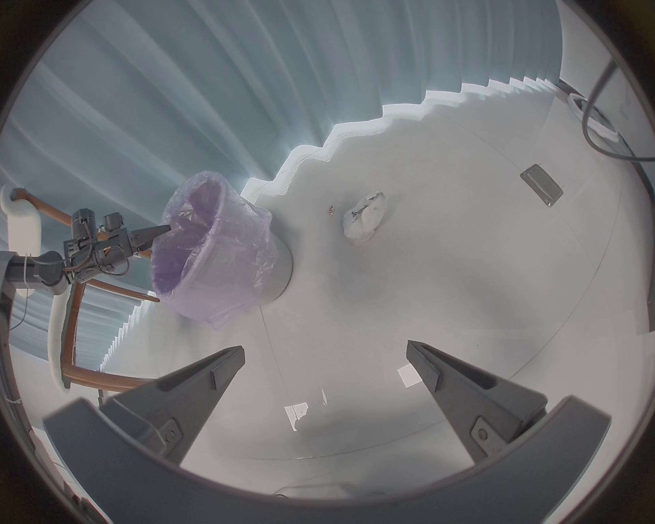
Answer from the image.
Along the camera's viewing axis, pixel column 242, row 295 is 29.6 cm out.
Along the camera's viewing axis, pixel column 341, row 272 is 38.2 cm out.
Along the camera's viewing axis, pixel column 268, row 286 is 35.2 cm out.
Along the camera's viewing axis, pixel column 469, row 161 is 35.5 cm out.
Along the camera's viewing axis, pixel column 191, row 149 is 38.7 cm out.
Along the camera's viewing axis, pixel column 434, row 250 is 32.5 cm out.
